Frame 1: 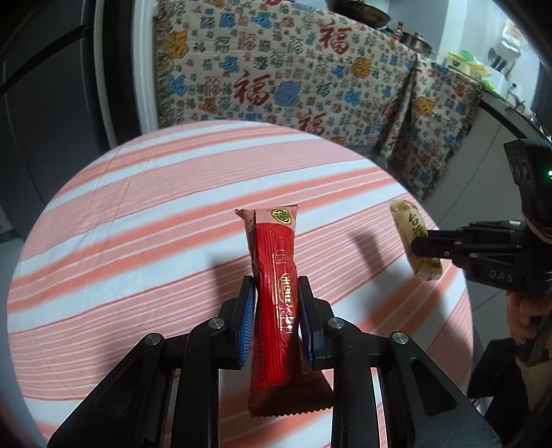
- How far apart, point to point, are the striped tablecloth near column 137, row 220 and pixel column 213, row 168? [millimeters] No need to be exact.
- Somewhere around 129 millimeters.
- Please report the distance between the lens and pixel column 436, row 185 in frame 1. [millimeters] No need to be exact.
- About 700 millimeters.
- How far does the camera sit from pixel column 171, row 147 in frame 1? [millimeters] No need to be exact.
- 312 millimeters or so.
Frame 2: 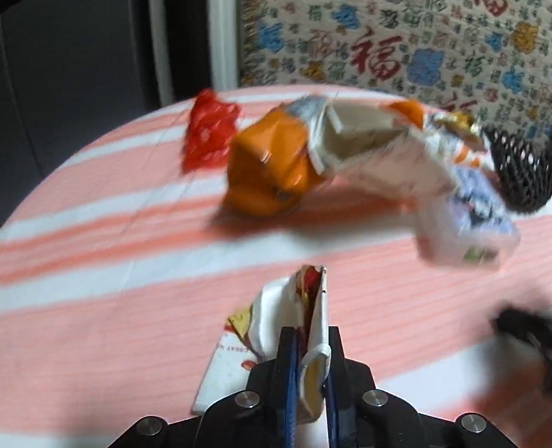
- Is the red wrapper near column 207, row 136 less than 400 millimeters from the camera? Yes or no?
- Yes.
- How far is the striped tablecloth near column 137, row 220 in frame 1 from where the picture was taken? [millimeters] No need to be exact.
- I'd estimate 208 millimeters.
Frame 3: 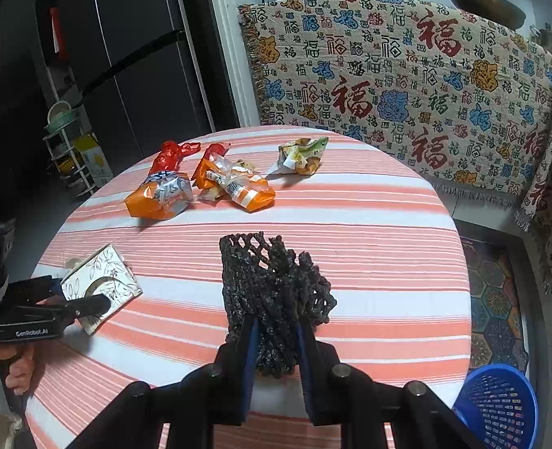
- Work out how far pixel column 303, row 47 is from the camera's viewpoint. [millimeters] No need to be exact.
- Looks like 565 millimeters.
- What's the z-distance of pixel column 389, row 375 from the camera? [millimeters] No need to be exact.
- It's roughly 138 millimeters from the lens.
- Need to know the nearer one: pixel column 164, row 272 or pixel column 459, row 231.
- It's pixel column 164, row 272.
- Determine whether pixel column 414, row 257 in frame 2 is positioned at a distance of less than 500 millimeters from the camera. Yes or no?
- Yes.
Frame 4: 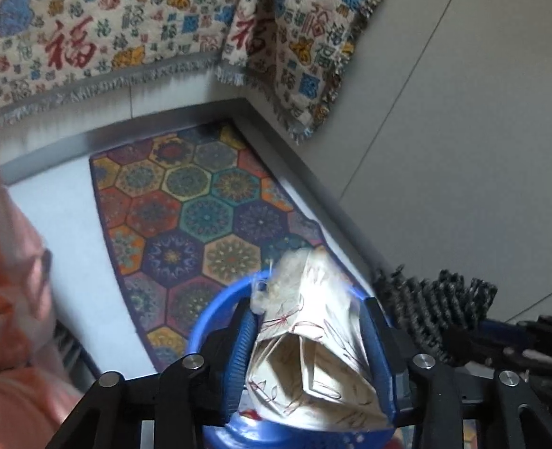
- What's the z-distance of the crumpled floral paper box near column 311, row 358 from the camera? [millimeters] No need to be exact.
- 93 millimeters.
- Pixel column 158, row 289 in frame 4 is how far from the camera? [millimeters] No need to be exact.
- It's 541 millimeters away.
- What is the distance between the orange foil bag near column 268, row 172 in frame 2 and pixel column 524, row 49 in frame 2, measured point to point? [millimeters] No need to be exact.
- That's roughly 825 millimeters.
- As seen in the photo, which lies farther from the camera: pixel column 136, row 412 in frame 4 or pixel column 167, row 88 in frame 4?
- Pixel column 167, row 88 in frame 4, by depth.
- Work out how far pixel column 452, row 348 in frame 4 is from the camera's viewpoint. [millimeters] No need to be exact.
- Looks like 144 millimeters.
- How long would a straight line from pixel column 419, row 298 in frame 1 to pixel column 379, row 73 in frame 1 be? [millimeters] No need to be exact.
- Best guess: 804 millimeters.
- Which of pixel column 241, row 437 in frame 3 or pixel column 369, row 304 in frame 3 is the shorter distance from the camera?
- pixel column 241, row 437 in frame 3
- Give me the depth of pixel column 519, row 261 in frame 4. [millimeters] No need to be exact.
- Approximately 328 millimeters.
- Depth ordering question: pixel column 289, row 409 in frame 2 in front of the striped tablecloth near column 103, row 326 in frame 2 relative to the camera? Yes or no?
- Yes.
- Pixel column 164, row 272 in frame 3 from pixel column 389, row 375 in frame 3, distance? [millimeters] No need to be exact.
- Just about 231 millimeters.
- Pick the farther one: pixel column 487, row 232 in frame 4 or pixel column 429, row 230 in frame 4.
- Pixel column 429, row 230 in frame 4, I'd say.
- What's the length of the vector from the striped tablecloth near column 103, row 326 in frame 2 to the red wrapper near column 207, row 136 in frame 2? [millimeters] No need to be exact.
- ~168 millimeters
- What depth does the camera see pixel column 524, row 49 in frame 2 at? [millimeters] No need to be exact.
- About 527 millimeters from the camera.
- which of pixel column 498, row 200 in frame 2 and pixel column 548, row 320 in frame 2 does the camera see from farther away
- Pixel column 498, row 200 in frame 2 is farther.
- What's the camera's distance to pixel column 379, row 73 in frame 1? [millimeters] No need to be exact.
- Depth: 578 millimeters.
